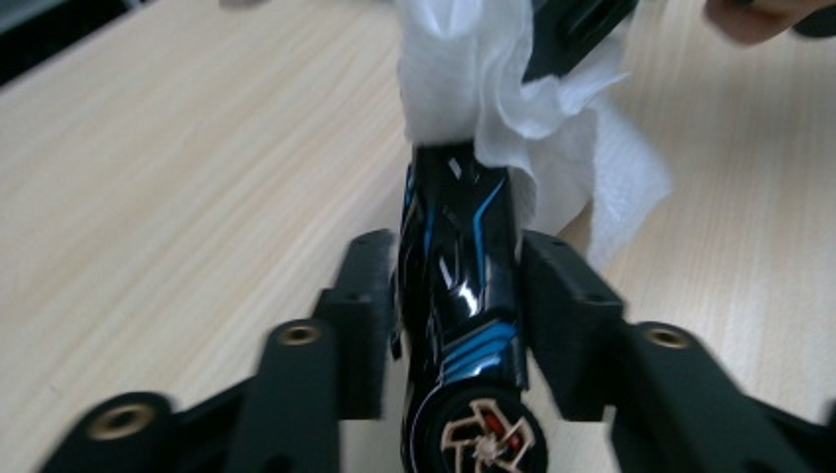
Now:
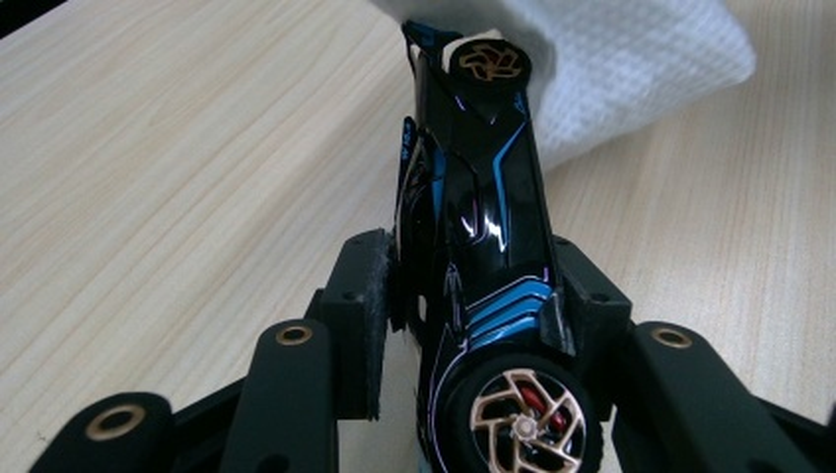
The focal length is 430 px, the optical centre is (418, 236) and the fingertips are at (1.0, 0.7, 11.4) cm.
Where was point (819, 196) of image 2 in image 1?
[782, 216]
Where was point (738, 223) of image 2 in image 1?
[710, 240]
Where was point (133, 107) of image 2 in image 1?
[169, 127]
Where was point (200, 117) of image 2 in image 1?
[231, 137]
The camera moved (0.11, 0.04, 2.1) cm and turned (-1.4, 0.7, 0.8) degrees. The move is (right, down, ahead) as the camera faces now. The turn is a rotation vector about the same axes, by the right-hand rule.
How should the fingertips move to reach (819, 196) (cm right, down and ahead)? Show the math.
In image 1: (782, 216)
Lens distortion: small
With the camera's turn undone = (782, 216) rotated by (1.4, -0.7, -0.8) degrees = (773, 201)
Disparity in x = 773 - 819 = -46 px
Pixels from centre = 773 - 418 = 355 px
Depth = (focal length × move right - pixels from centre × move ahead) / disparity = (430 × 0.11 - 355 × 2.1) / (-46) = (47.3 - 745.5) / (-46) = -698.2 / (-46) = 15.2 cm
Right of the camera ≈ 14.3 cm
Down from the camera ≈ -1.5 cm
From the fingertips = (right, down, depth) - fingertips = (14.3, -1.5, 15.2) - (1.0, 0.7, 11.4) = (13.3, -2.2, 3.8) cm
Is that point where the fingertips would close? no
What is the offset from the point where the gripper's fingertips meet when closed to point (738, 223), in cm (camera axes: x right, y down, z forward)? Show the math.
In image 1: (710, 240)
Lens distortion: small
With the camera's turn undone = (710, 240) rotated by (1.4, -0.7, -0.8) degrees = (702, 225)
Disparity in x = 702 - 738 = -36 px
Pixels from centre = 702 - 418 = 284 px
Depth = (focal length × move right - pixels from centre × move ahead) / disparity = (430 × 0.11 - 284 × 2.1) / (-36) = (47.3 - 596.4) / (-36) = -549.1 / (-36) = 15.3 cm
Right of the camera ≈ 11.6 cm
Down from the camera ≈ -0.5 cm
From the fingertips = (right, down, depth) - fingertips = (11.6, -0.5, 15.3) - (1.0, 0.7, 11.4) = (10.6, -1.2, 3.9) cm
Is that point where the fingertips would close? no
